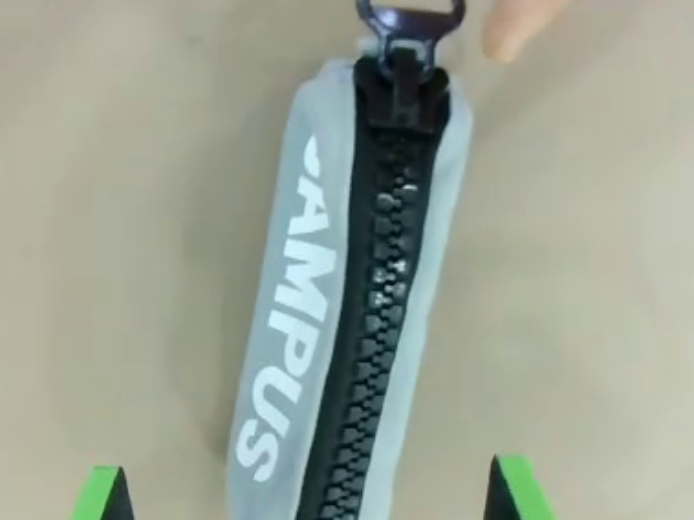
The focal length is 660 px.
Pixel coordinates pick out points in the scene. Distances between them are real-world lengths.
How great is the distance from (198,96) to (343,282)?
131 millimetres

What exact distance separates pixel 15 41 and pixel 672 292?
1.159 feet

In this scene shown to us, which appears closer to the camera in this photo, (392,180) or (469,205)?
(392,180)

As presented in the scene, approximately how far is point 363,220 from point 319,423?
0.226 feet

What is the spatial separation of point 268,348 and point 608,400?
0.592 feet

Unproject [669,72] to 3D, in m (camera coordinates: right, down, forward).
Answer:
(0.168, -0.098, 0.309)

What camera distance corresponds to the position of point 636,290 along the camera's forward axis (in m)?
0.321

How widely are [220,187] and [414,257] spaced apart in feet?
0.382

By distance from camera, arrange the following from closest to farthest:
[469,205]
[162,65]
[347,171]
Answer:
[347,171]
[162,65]
[469,205]

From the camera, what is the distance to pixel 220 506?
0.316 m

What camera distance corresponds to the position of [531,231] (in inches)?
12.29

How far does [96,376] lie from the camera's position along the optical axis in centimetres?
30.2

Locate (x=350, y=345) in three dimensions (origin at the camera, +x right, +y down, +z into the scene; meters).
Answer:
(0.001, 0.027, 0.213)

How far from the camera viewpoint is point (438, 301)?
312 mm

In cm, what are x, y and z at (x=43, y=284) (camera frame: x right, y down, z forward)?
(-14.4, 1.1, 29.4)

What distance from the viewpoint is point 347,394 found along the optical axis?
21.4cm

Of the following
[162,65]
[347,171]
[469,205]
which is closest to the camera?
[347,171]

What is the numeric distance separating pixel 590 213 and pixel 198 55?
201 mm

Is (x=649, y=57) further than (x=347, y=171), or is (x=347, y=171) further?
(x=649, y=57)

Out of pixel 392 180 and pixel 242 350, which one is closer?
pixel 392 180

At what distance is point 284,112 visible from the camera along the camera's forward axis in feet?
0.970

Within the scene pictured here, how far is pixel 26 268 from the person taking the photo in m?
0.292

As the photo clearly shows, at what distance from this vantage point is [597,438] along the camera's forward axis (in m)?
0.329
